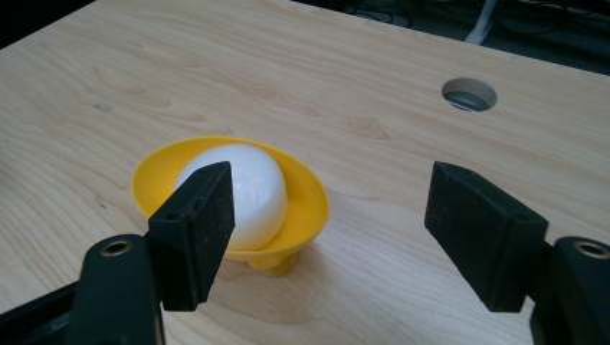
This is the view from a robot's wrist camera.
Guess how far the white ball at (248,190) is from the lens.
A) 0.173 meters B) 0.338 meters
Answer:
A
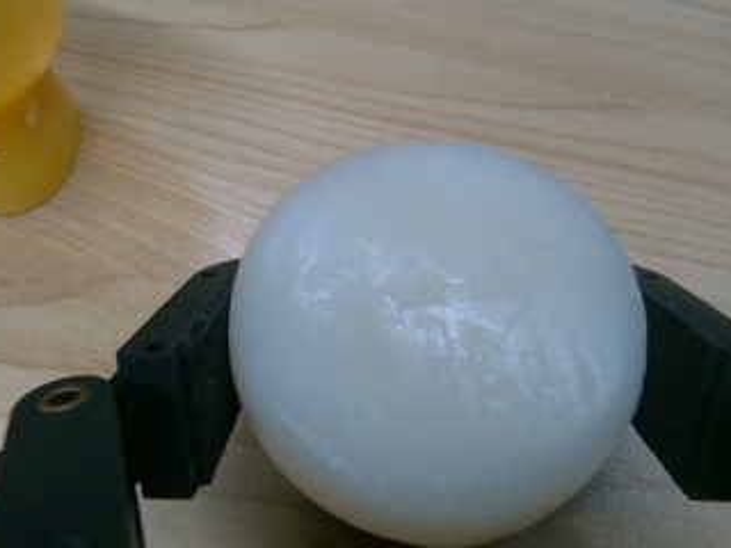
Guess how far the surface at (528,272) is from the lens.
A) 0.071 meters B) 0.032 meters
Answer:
A
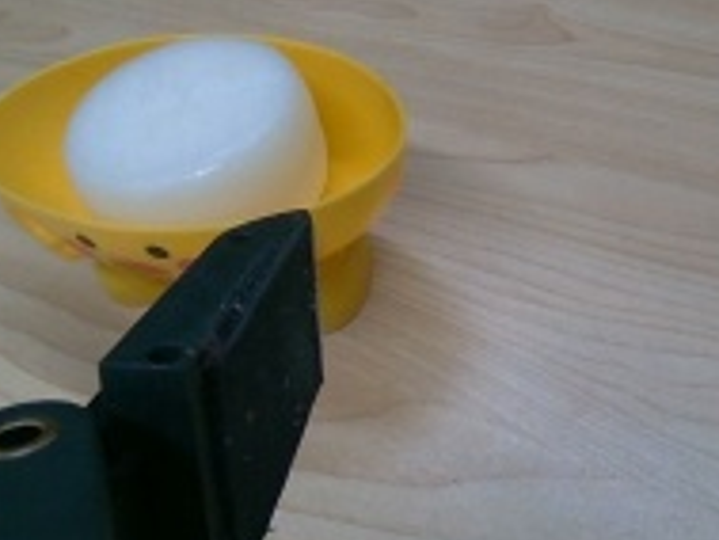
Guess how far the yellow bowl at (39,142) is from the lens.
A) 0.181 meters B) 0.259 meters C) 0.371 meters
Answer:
B
